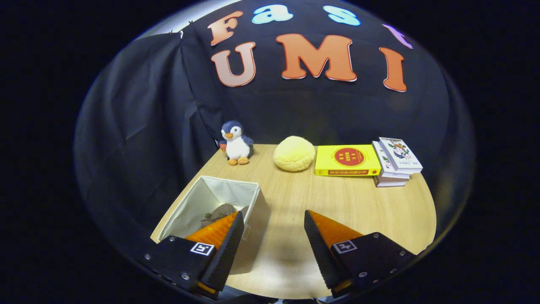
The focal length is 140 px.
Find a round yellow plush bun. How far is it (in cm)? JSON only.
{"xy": [294, 153], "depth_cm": 51.5}
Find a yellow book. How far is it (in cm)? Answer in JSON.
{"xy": [345, 161], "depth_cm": 49.4}
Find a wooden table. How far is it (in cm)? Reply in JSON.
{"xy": [363, 202], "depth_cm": 37.6}
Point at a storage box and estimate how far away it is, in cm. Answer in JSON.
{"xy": [253, 198], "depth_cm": 28.0}
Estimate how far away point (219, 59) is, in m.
0.58
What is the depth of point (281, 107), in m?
0.70
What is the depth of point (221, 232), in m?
0.10
